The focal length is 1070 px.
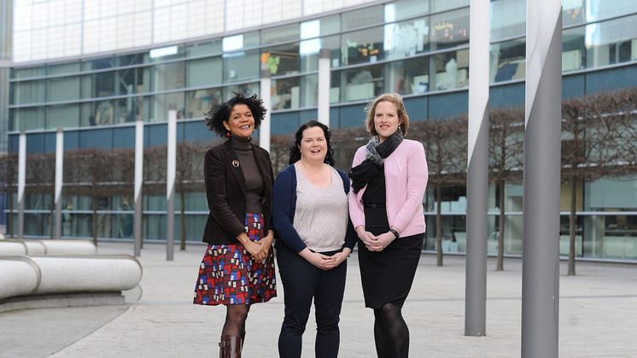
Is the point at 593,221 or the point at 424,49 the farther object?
the point at 424,49

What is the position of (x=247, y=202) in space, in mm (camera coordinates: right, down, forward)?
(-460, 154, 6895)

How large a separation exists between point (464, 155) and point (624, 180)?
4780mm

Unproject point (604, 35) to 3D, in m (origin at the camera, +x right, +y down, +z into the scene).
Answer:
(7.65, -3.83, 28.58)

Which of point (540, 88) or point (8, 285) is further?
point (8, 285)

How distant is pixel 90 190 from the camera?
40.1 meters

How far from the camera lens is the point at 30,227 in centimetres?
5178

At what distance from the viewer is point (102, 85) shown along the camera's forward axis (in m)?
48.5

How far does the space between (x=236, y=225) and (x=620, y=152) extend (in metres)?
17.0

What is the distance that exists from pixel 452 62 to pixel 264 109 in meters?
26.7

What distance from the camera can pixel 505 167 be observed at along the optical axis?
83.2 ft

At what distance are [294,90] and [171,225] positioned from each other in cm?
1343

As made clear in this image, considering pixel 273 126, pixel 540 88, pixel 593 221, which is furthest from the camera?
pixel 273 126

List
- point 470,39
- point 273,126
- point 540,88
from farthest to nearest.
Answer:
point 273,126 > point 470,39 > point 540,88

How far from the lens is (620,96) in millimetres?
22703

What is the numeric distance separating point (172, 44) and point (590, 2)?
70.5ft

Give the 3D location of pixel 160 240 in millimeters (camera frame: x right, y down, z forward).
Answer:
(-6752, 2635, 45844)

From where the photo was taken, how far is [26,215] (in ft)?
171

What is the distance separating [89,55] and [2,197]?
1137 centimetres

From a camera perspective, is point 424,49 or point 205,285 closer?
point 205,285

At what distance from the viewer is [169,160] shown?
27.8 meters

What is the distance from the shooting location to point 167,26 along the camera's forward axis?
4612 centimetres

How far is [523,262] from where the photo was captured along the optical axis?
579 centimetres
